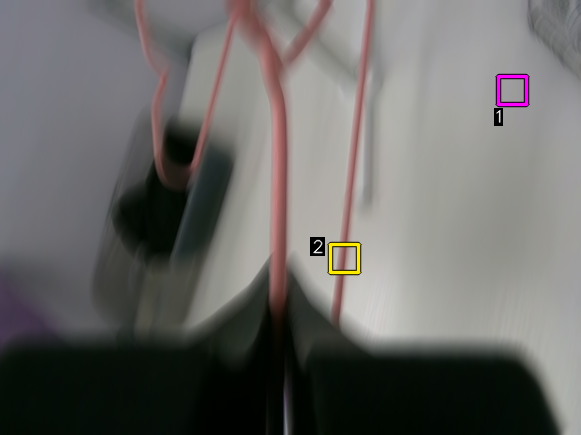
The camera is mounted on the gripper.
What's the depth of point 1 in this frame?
Roughly 39.6 cm.
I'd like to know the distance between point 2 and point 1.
roughly 27.2 cm
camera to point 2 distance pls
Estimated at 49.4 cm.
